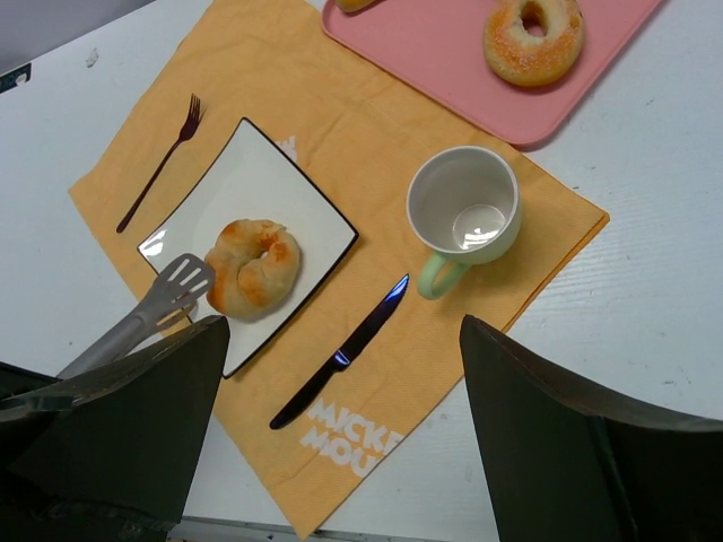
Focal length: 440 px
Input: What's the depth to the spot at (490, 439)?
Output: 11.8 cm.
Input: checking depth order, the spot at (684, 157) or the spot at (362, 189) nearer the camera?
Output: The spot at (684, 157).
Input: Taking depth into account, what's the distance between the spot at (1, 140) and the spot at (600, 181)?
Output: 91.8 cm.
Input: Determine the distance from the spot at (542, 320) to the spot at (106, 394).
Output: 36.4 cm.
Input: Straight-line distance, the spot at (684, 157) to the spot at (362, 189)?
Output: 28.4 cm.
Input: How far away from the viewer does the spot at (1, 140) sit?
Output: 75.2 cm.
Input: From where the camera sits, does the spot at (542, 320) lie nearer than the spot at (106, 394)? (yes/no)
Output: No.
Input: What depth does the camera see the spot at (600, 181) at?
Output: 38.0 cm.
